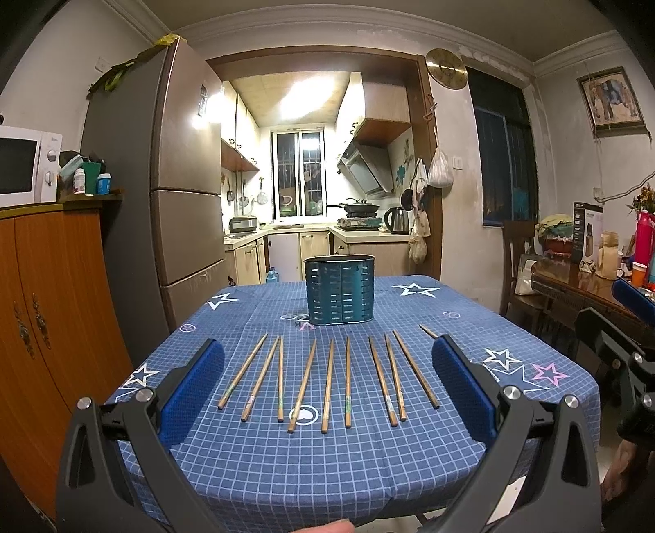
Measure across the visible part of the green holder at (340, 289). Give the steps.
Physical size ≈ 14.8 cm
Edges: (305, 291), (374, 287)
Size in pixels = √((374 − 305)² + (291 − 287)²) = 69 px
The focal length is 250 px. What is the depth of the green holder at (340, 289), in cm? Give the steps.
Distance = focal length × physical size / size in pixels = 250 × 14.8 / 69 = 53.6 cm
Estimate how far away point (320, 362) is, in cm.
39.7
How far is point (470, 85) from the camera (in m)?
1.348
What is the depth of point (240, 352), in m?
0.426
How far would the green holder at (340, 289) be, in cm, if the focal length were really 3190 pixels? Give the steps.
Distance = focal length × physical size / size in pixels = 3190 × 14.8 / 69 = 684.2 cm
